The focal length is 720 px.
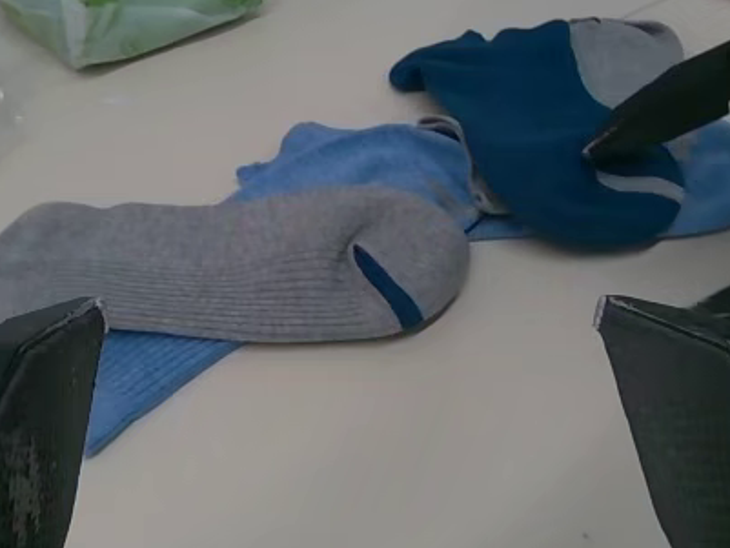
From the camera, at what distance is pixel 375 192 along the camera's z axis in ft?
0.939

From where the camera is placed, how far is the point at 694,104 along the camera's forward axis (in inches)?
10.40

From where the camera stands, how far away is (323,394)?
9.15 inches

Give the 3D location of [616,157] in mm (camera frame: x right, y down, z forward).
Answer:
(96, -45, 288)

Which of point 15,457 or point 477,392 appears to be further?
point 477,392

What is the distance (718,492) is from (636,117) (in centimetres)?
21.7

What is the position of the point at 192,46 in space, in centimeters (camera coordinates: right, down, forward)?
(-11.2, -14.7, 45.4)

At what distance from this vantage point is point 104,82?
42.1cm

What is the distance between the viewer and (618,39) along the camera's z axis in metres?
0.398

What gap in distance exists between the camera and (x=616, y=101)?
35.6 centimetres

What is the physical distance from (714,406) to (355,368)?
0.167 meters

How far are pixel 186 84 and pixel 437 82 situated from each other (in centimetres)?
14.9

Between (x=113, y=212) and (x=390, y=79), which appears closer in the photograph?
(x=113, y=212)

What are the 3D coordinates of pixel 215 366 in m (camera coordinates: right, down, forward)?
(-0.051, 0.031, 0.244)

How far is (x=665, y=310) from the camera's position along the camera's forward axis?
9.2 centimetres

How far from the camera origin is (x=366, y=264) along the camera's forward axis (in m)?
0.258

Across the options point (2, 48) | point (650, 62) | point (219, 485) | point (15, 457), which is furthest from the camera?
point (2, 48)

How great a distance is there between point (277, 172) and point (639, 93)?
14.7 cm

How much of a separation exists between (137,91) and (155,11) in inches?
2.40

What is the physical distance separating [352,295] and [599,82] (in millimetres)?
197

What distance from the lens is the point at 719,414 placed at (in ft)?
0.257

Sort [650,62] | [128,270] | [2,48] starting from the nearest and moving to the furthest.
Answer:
[128,270] < [650,62] < [2,48]

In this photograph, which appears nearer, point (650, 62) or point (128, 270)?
point (128, 270)
